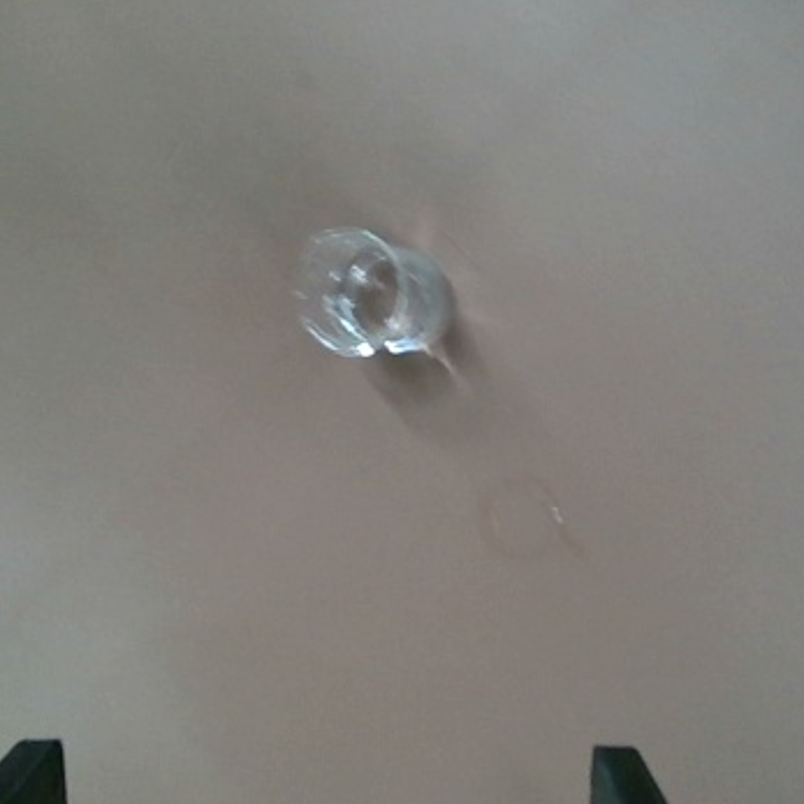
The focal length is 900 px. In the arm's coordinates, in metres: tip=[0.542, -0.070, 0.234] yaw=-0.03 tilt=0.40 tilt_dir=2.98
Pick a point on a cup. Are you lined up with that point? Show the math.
Cup: at (371, 293)
Going straight down, the gripper lands at: (584, 539)
Gap right in the image ≈ -0.096 m
Gap up in the image ≈ 0.109 m
Image right, in the arm's axes = (cos(yaw), sin(yaw)) = (cos(-0.03), sin(-0.03)) = (1.000, -0.030)
Image up, in the arm's axes = (-sin(yaw), cos(yaw)) = (0.030, 1.000)
Move = gap right · image right + gap up · image up = -0.096 · (1.000, -0.030) + 0.109 · (0.030, 1.000) = (-0.093, 0.112) m
Goal = tip + move = (0.542, -0.070) + (-0.093, 0.112) = (0.449, 0.042) m
Length of the move = √((-0.093)² + 0.112²) = 0.146 m
Lined up (within 0.02 m)? 0.146 ≥ 0.02, so no
